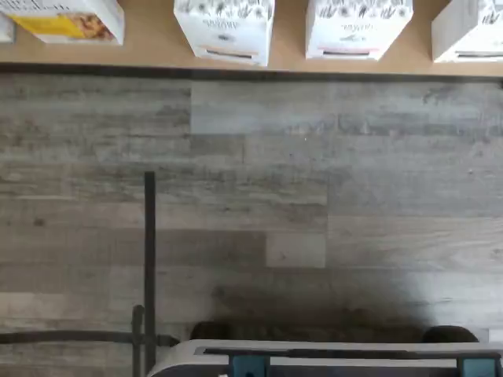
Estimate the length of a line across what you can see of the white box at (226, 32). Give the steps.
Real size ≈ 12.3 cm
Opposite edges: (185, 32), (271, 32)
Size in the image = 271 - 185 = 86 px
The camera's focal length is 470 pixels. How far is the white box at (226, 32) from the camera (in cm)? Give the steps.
Depth = focal length × real size / size in the image = 470 × 12.3 / 86 = 67.2 cm
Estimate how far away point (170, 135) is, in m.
0.847
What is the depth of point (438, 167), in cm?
83.2
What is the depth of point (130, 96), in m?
0.852
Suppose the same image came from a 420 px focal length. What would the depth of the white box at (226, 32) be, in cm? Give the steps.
Depth = focal length × real size / size in the image = 420 × 12.3 / 86 = 60.1 cm
